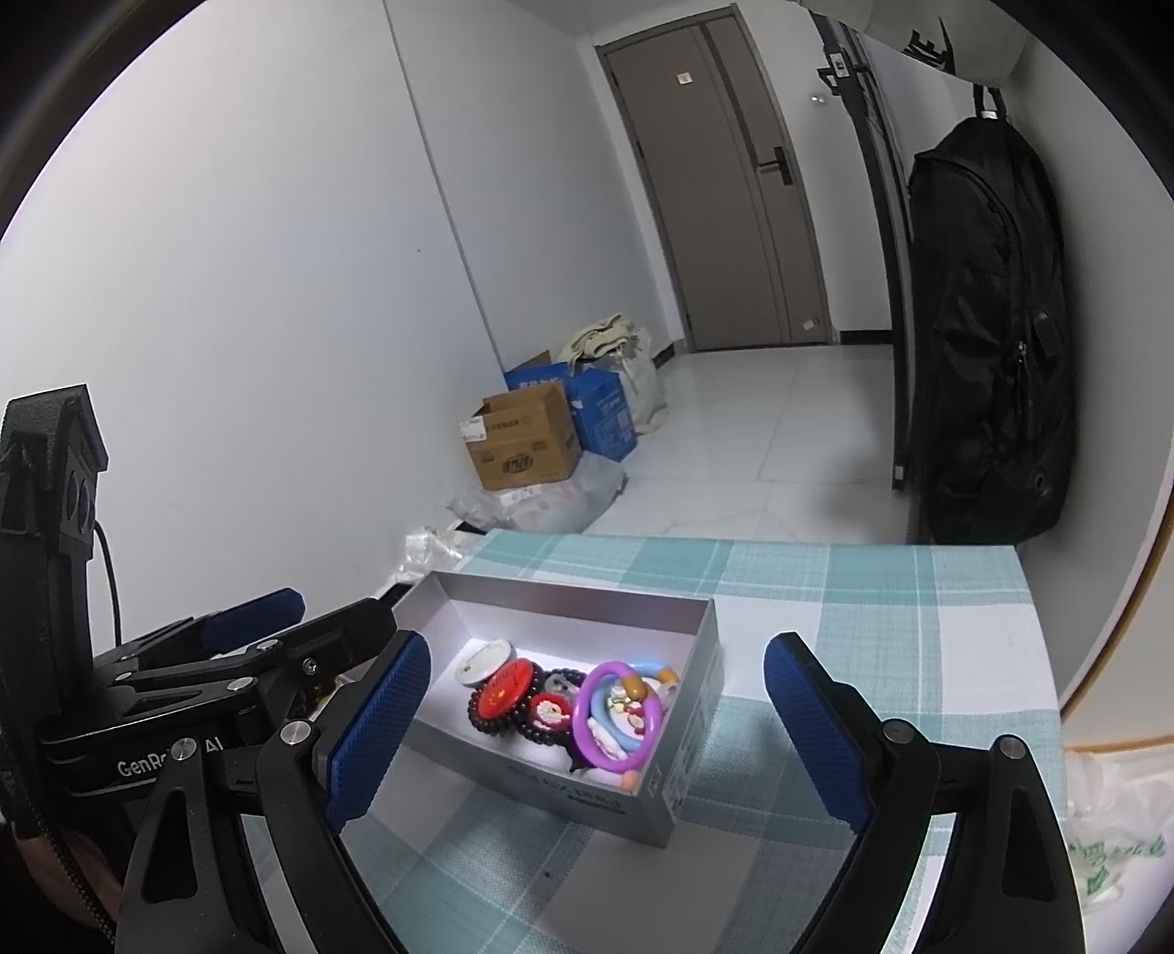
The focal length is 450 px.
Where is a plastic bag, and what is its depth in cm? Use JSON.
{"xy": [572, 505], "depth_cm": 112.4}
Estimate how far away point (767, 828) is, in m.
0.143
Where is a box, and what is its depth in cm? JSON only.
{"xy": [519, 439], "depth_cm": 112.2}
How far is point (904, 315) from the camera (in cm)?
69.4
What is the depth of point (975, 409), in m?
0.289
